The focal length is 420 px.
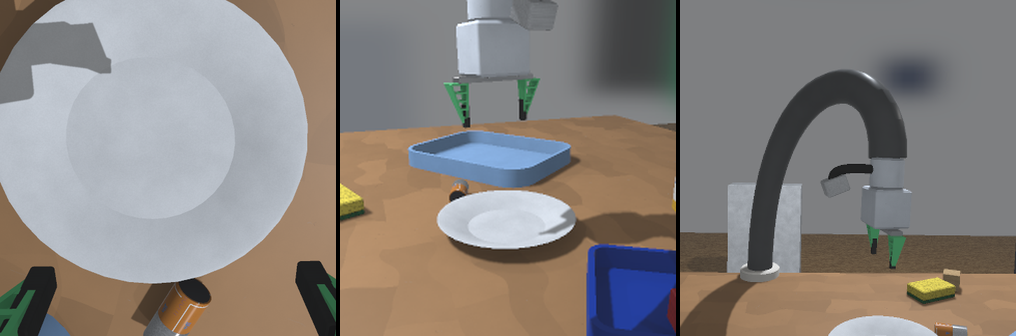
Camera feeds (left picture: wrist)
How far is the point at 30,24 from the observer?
0.23 meters

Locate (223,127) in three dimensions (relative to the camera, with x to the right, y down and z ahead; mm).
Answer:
(33, -24, 244)

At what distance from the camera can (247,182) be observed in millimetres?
250

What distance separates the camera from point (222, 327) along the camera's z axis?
30.1cm

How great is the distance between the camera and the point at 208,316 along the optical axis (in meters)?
0.30

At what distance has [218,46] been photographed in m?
0.22

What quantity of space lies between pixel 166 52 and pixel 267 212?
11.0 cm

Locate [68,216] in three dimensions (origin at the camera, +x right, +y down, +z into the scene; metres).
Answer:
(-0.061, 0.029, 0.258)

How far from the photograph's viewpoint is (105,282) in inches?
11.37

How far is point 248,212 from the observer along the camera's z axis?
0.25 metres

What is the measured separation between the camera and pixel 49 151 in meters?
0.25

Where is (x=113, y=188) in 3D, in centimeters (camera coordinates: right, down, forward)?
(-3.4, 1.3, 25.9)

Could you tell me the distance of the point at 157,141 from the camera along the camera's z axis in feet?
0.81
